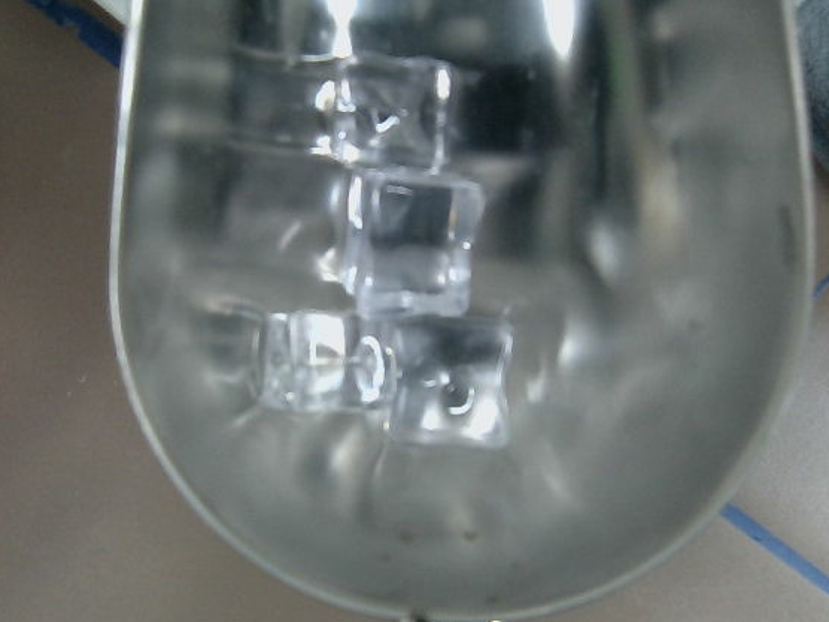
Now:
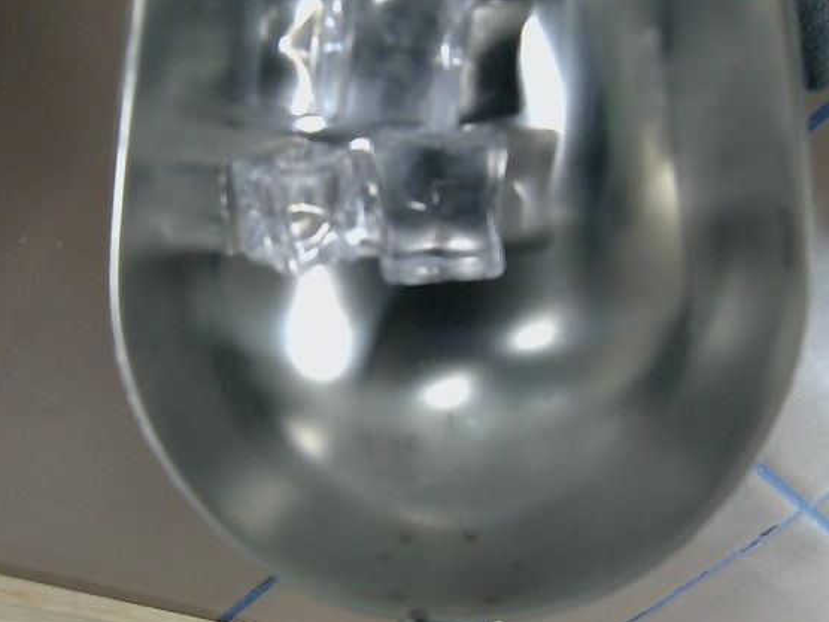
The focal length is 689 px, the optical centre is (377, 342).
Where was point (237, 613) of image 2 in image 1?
out of view
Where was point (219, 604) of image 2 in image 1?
out of view
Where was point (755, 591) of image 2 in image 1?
out of view
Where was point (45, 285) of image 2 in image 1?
[101, 425]
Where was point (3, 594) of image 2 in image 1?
out of view
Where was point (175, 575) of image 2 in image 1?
out of view
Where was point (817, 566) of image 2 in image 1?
out of view
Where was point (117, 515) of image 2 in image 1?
out of view
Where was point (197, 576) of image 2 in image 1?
out of view
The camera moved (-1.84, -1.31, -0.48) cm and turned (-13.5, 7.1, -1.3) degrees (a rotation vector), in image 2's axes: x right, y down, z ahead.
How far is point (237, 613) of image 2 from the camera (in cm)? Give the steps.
Match in image 1: out of view, so can't triangulate
Estimated depth: about 50.5 cm
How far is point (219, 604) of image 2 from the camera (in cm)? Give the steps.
Match in image 1: out of view, so can't triangulate
Estimated depth: about 49.3 cm
